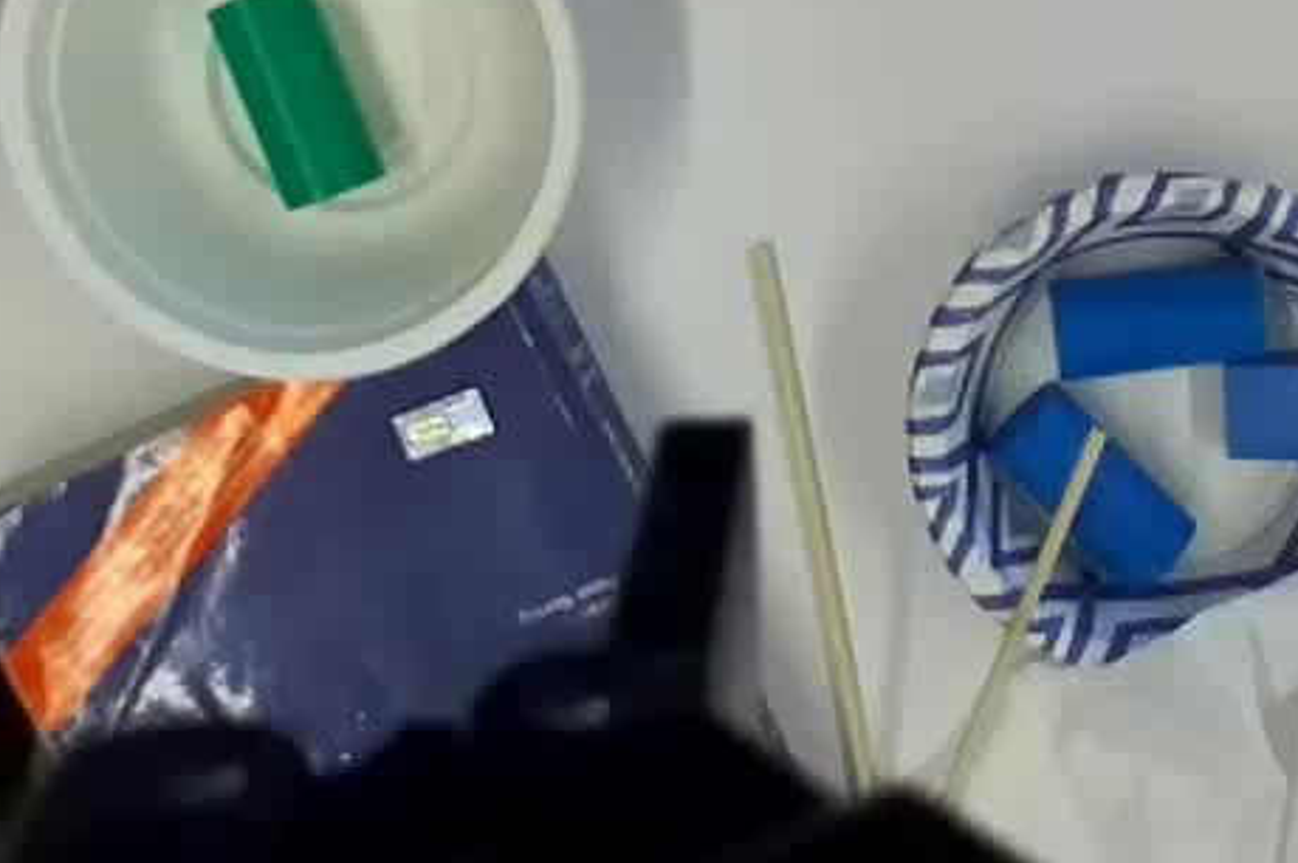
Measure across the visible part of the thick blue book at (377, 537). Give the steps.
Physical size ≈ 18.1 cm
Edge pixels: (18, 692), (627, 431)
Size in the image = sqrt((627 - 18)^2 + (692 - 431)^2) = 663 px
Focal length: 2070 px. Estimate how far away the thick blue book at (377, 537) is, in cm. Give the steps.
Depth = focal length * physical size / size in the image = 2070 * 18.1 / 663 = 56.5 cm
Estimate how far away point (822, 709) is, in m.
0.648
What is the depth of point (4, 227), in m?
0.614
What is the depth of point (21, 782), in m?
0.600
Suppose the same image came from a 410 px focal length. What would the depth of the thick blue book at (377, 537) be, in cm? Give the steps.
Depth = focal length * physical size / size in the image = 410 * 18.1 / 663 = 11.2 cm
